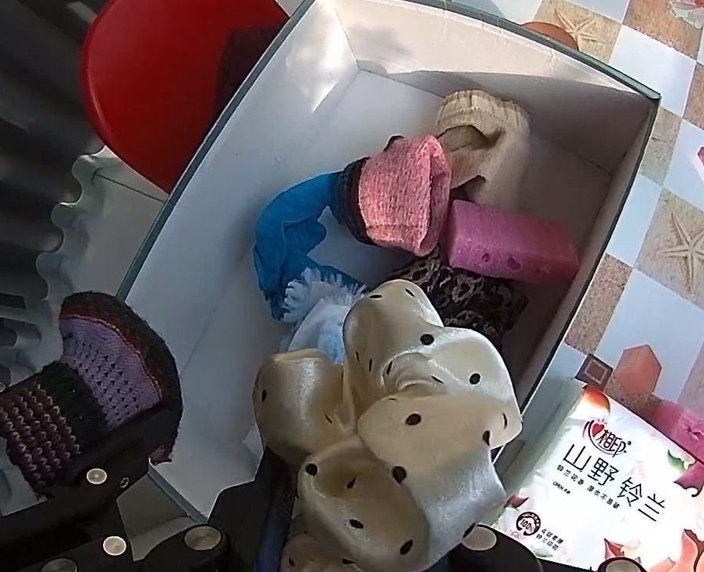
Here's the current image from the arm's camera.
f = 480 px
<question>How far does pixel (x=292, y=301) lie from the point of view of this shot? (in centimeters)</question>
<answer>25.4 cm</answer>
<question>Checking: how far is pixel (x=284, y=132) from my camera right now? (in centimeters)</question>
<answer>30.0 cm</answer>
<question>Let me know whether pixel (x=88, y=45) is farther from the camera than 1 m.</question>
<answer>no</answer>
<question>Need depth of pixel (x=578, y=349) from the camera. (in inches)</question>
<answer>10.5 in</answer>
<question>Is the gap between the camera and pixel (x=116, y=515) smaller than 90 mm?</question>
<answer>no</answer>
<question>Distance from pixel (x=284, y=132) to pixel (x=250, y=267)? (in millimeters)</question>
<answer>96 mm</answer>
